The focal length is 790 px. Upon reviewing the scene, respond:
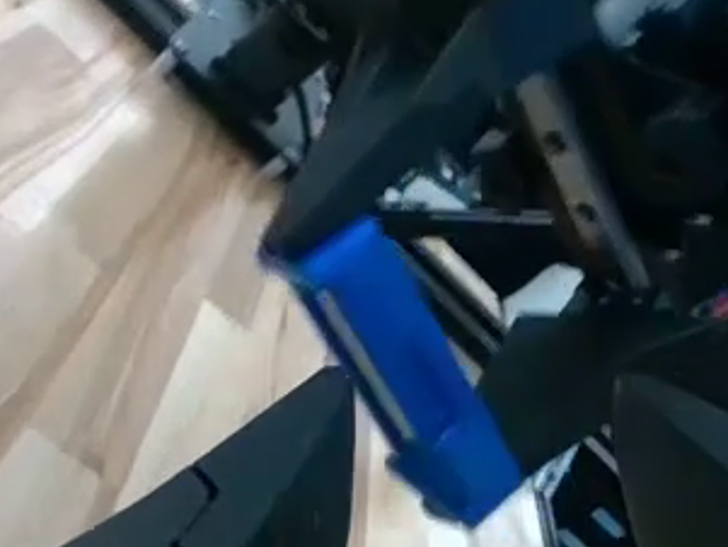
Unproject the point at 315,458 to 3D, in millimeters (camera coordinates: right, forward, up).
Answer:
(-5, 83, -19)

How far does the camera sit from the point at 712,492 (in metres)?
0.074

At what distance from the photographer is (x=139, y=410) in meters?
0.339

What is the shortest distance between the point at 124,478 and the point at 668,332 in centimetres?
21.7

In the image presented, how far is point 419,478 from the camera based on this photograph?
0.154m

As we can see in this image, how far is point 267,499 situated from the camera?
69 millimetres

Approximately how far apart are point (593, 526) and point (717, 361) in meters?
0.645

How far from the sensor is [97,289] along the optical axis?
1.203ft

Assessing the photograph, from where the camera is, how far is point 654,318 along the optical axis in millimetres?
194

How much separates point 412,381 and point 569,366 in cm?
6.0

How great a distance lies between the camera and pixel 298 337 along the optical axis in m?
0.483

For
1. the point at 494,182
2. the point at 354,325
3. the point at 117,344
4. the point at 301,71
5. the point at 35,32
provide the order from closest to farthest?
the point at 354,325, the point at 494,182, the point at 117,344, the point at 35,32, the point at 301,71

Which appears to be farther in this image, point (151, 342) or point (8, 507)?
point (151, 342)

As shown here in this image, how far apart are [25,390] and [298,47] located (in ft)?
1.145

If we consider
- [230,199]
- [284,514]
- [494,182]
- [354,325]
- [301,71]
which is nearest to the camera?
[284,514]

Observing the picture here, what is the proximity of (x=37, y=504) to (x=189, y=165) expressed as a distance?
0.918 feet

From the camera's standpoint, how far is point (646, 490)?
89 millimetres

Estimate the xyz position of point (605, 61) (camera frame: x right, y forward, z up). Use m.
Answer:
(0.055, 0.176, 0.048)

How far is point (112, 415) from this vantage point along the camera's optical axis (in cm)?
32.6

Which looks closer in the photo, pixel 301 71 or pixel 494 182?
pixel 494 182

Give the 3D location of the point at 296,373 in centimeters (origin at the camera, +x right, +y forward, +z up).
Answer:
(-3.8, 45.4, -5.8)

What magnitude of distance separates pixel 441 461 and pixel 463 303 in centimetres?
55.6

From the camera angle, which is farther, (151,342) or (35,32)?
(35,32)
